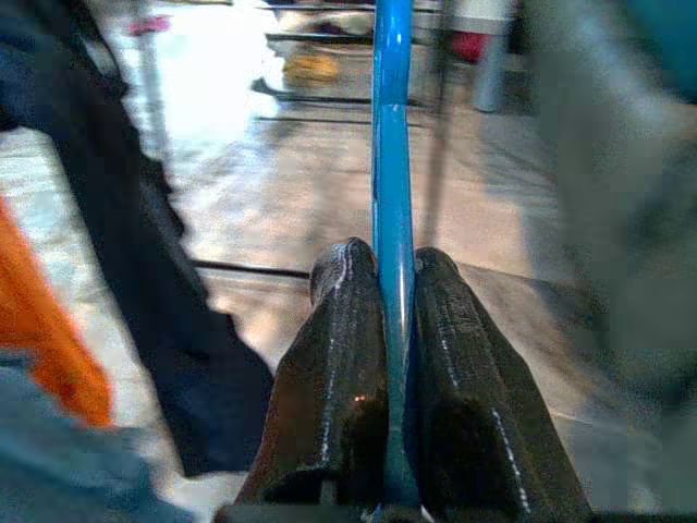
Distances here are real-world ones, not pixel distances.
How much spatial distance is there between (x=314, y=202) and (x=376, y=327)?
100.1 cm

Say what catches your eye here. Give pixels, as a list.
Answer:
- blue hanger [392, 131]

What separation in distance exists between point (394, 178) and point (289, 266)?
842 millimetres

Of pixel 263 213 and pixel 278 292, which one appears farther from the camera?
pixel 263 213

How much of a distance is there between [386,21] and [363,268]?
2.36 inches

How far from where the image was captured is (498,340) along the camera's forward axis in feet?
0.23

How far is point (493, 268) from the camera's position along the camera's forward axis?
0.90 m

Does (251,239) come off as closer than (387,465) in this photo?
No

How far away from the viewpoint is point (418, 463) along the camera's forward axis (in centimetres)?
6.4

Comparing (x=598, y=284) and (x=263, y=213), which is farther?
(x=263, y=213)

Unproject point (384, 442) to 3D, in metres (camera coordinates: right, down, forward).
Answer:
(0.005, 0.026, 0.062)

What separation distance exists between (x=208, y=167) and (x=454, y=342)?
1201 mm

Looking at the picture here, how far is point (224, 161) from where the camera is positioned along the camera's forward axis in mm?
1183

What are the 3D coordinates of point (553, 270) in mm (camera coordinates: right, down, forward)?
(416, 26, 891)

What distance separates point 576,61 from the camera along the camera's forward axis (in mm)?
826

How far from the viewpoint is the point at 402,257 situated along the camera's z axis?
0.09 meters

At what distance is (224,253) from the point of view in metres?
0.96

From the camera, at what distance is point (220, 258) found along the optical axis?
3.122ft
